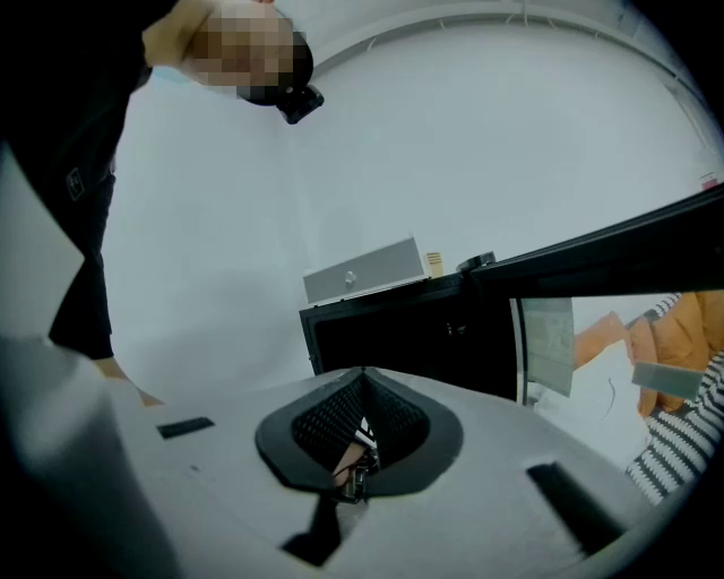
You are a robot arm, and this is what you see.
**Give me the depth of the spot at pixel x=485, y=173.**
~47.2 cm.

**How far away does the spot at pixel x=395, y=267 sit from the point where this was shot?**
~26.1 cm.

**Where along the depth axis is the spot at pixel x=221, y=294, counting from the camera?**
~48.3 cm.

